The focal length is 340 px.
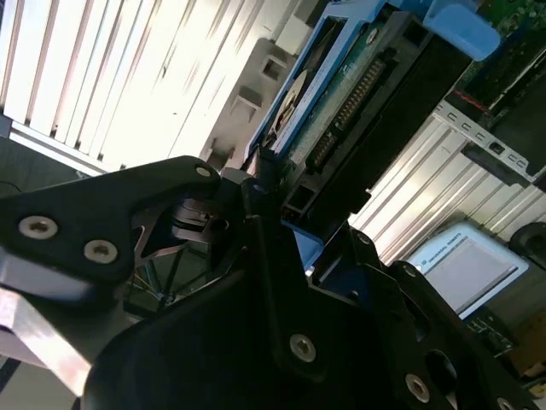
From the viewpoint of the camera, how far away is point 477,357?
91 mm

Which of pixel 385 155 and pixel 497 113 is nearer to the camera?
pixel 385 155

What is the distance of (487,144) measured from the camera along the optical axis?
1.257 feet

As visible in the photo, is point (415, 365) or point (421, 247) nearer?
point (415, 365)

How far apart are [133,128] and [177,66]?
129 mm

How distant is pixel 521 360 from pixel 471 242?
189.9 centimetres

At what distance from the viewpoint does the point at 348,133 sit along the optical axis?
115mm

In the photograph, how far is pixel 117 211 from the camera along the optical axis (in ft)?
0.268

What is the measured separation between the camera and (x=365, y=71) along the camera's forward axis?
0.108m

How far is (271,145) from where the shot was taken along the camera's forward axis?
17.4 cm

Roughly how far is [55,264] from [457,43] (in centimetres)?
11.5

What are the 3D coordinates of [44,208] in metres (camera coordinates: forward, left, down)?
(0.073, 0.049, 0.001)

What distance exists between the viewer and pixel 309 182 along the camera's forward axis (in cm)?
12.2

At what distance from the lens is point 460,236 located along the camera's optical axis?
629mm

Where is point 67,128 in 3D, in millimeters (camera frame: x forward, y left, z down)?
(549, 334, -121)

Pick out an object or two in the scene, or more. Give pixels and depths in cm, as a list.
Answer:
- disk [358, 77]: 10.9 cm

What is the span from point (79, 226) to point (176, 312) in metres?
0.028

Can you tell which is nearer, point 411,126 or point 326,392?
point 326,392
